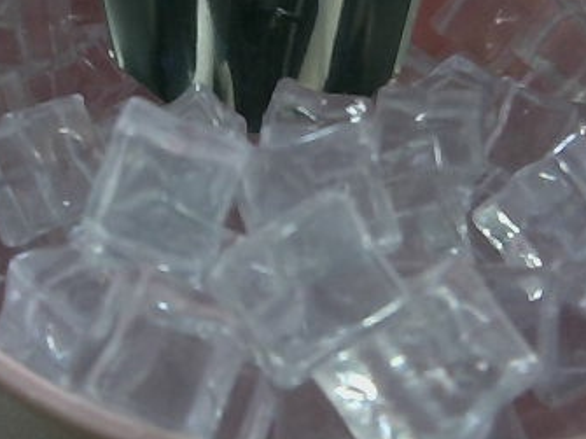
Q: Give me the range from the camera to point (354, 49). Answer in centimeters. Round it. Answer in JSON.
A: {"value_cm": 21}
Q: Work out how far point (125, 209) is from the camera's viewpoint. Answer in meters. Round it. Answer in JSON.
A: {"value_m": 0.14}
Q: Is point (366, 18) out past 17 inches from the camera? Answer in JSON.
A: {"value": false}
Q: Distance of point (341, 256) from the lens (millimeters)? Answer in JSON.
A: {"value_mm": 135}
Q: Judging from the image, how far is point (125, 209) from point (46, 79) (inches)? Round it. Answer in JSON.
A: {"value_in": 3}
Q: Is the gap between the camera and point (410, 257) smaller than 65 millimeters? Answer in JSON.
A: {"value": false}
